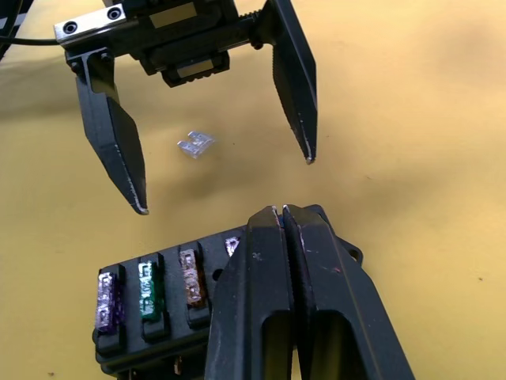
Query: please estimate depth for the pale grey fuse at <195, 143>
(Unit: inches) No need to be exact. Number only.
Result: 7
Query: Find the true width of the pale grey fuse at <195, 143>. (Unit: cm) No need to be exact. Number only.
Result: 2
